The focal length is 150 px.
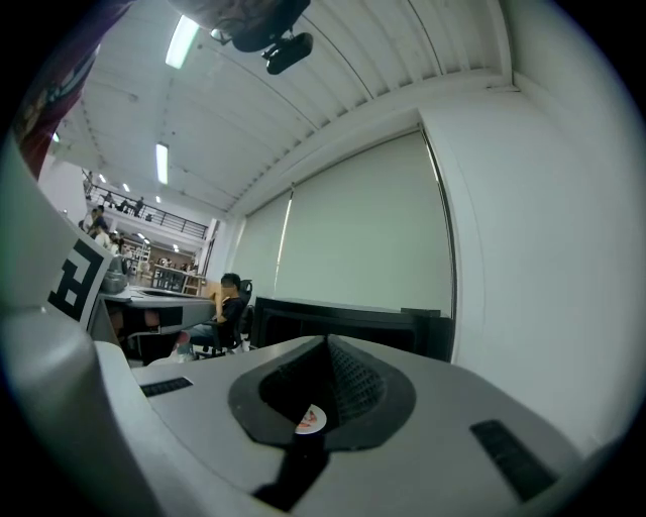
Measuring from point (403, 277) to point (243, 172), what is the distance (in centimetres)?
280.7

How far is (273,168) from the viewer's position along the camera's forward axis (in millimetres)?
2044

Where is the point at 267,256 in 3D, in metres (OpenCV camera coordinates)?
(-0.836, -0.047, 2.120)

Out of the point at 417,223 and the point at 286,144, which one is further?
the point at 286,144

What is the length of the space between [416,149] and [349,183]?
0.707 metres

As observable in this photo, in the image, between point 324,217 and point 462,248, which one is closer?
point 462,248

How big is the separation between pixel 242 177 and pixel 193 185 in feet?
4.082

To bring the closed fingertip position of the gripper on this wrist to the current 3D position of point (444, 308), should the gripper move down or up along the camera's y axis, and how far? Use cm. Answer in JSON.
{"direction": "down", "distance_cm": 23.1}

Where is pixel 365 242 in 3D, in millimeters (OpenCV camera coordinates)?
(324, -140, 1189)

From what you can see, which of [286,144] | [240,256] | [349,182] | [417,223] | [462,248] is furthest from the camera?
[240,256]

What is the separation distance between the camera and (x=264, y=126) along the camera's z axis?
4.812 ft

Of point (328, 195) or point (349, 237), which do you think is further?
point (328, 195)

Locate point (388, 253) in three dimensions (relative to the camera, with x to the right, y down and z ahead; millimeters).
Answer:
(453, -45, 1050)

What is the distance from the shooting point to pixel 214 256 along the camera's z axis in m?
3.288

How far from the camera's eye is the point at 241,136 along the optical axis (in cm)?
157.4

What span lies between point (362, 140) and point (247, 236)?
258.4 centimetres

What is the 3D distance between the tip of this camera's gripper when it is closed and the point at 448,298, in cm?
97.5

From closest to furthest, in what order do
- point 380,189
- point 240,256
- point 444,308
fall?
1. point 444,308
2. point 380,189
3. point 240,256

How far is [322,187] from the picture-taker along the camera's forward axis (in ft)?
5.644

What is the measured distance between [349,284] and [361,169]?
115.2 centimetres

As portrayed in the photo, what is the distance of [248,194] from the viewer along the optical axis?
2557 millimetres

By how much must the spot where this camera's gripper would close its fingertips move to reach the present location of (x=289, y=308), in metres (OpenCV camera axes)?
(-0.071, 0.051, 0.207)

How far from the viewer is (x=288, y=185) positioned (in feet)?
7.230

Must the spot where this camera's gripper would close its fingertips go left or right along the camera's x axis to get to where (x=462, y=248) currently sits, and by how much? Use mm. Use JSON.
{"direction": "right", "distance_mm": 660}

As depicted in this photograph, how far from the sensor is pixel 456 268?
65.8cm

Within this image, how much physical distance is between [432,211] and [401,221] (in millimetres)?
233

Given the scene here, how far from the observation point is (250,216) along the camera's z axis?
9.903 feet
